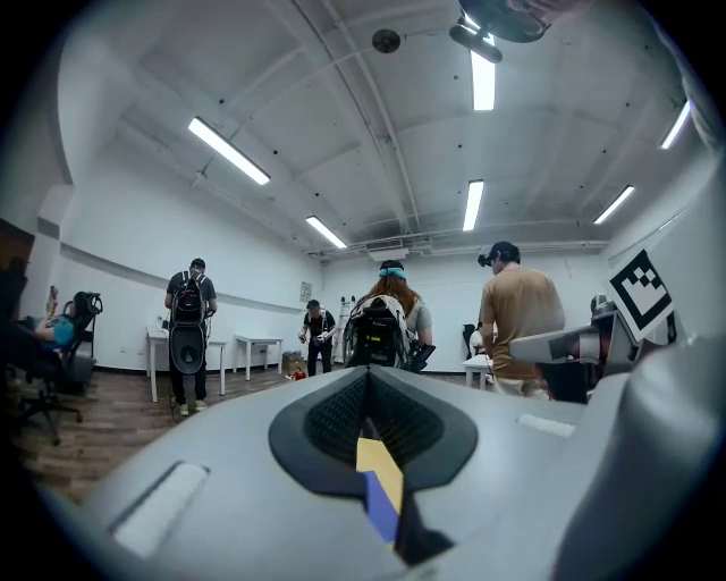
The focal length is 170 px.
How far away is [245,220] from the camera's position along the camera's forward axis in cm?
744.8

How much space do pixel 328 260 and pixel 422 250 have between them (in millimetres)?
7659

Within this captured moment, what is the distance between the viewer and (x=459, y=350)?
9148 millimetres

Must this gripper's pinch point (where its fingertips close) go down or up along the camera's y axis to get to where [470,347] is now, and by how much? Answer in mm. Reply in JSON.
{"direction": "down", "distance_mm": 3244}

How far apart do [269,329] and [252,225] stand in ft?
19.526

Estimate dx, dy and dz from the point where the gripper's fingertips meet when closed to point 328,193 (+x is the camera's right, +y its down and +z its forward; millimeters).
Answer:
(-2200, -4425, 7309)

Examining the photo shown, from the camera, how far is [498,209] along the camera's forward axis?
8.308 meters

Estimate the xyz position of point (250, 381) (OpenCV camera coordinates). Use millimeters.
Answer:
(-5404, 4180, 5924)

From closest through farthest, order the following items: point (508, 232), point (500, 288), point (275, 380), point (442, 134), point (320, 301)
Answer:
point (500, 288) → point (442, 134) → point (275, 380) → point (508, 232) → point (320, 301)

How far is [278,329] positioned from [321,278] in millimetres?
5545

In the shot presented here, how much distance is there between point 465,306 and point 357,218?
8182mm

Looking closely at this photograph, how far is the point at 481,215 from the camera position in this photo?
8.952m

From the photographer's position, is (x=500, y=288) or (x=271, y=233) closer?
(x=500, y=288)

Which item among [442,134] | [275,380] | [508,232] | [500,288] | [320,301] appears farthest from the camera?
[320,301]

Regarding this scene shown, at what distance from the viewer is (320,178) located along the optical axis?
6.542m

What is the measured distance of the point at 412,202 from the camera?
765.8 cm

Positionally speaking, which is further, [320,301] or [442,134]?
[320,301]

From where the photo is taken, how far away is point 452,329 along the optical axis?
9.592 m

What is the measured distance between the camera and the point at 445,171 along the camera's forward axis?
6.438 meters

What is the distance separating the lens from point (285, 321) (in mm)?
10122

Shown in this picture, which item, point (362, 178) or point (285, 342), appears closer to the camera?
point (362, 178)

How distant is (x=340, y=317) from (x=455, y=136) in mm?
12174

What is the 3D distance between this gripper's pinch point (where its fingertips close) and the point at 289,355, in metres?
11.352

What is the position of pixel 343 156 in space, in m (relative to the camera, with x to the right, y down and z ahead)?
(-1.196, -4.903, 5.536)

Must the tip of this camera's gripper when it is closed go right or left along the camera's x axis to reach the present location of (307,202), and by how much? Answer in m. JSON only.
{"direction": "left", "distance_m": 3.349}

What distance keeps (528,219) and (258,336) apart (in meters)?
17.886

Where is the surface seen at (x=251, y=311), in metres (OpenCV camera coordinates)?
(-6.547, 1.370, 7.926)
